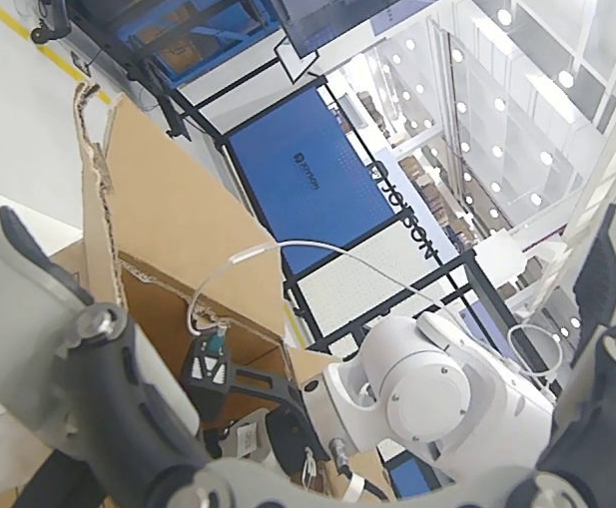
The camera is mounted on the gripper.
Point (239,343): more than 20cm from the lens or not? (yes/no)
yes

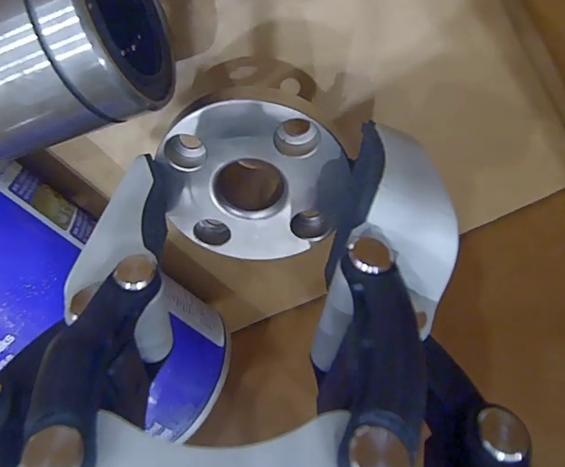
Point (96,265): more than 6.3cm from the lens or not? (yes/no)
yes

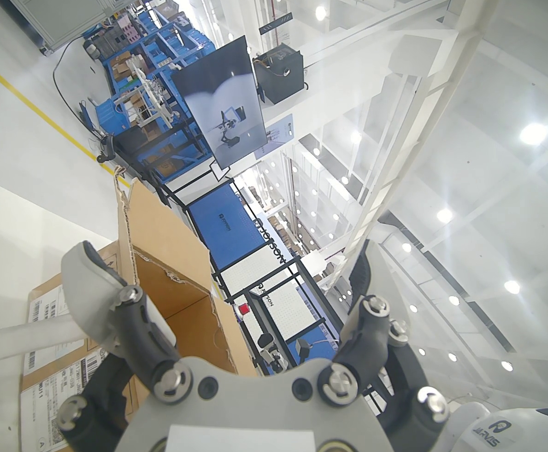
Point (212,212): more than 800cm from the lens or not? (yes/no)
no

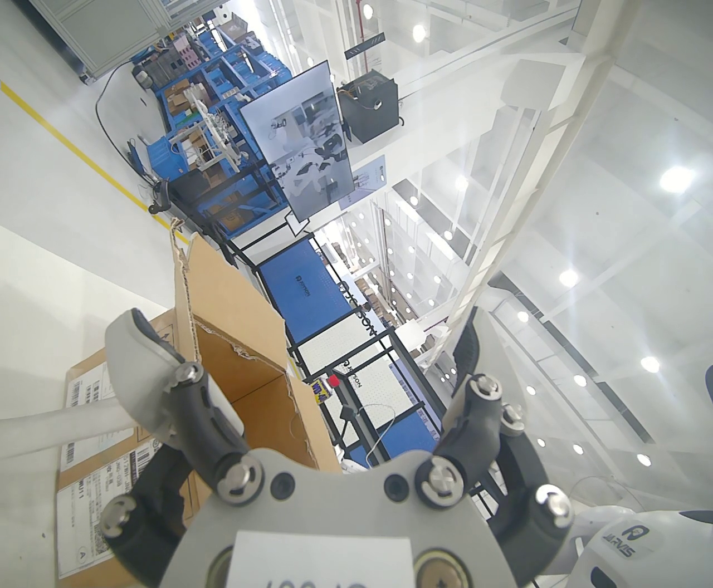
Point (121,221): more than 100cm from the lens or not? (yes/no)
yes

